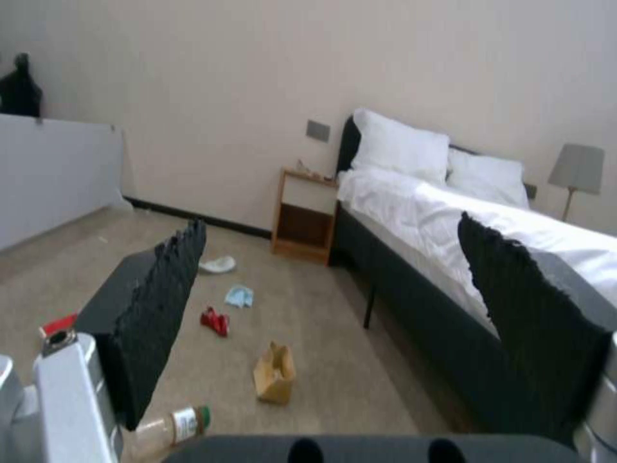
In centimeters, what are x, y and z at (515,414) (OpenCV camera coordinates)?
(49.9, 33.5, 75.3)

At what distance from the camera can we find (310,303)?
161.0 cm

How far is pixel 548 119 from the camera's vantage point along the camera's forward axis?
2.596 metres

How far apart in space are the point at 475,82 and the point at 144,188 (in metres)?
2.591

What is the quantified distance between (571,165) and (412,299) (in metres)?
2.359

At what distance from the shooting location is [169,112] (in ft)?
7.226

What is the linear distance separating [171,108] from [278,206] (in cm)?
92.9

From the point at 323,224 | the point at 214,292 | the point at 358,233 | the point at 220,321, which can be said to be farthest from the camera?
the point at 323,224

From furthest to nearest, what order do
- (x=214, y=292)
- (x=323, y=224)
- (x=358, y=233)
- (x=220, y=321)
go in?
1. (x=323, y=224)
2. (x=358, y=233)
3. (x=214, y=292)
4. (x=220, y=321)

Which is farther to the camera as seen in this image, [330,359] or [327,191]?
[327,191]

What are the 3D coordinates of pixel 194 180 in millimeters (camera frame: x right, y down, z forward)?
(-846, -279, 2302)

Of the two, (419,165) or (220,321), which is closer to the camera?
(220,321)

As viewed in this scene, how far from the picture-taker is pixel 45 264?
1.270m

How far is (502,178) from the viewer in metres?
2.388

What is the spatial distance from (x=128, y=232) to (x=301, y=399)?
1.373 m

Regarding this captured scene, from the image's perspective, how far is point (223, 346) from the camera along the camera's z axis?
3.645 feet

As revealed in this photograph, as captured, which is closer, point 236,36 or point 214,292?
point 214,292

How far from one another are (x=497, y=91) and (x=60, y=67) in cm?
318.0

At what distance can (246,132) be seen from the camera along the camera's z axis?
2306 mm

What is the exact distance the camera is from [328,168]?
2445 millimetres

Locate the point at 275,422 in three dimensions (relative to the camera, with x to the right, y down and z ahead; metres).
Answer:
(-0.095, 0.401, 0.871)

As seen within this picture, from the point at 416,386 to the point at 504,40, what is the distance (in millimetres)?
2243

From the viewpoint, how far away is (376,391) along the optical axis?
43.76 inches
